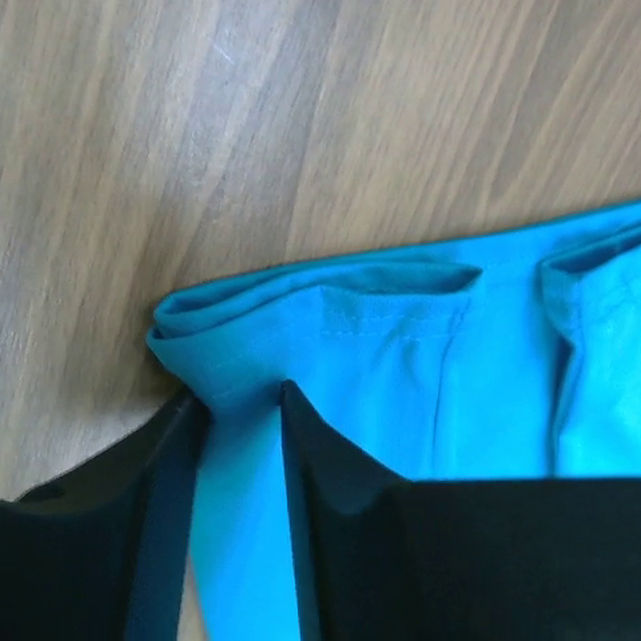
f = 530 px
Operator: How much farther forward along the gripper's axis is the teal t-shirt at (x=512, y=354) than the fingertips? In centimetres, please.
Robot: 2.3
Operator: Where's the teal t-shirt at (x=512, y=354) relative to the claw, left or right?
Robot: right
